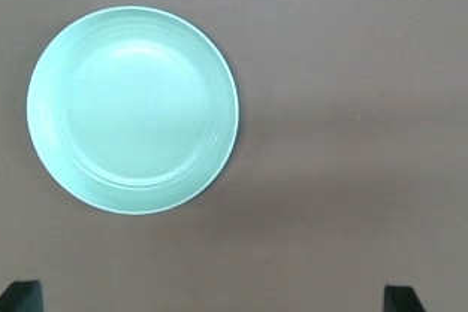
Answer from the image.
How much is the width of the mint-green plate? Use m.
Answer:
0.198 m.
How far off is the mint-green plate from whoever took this picture? Use m.
Answer:
0.560 m.
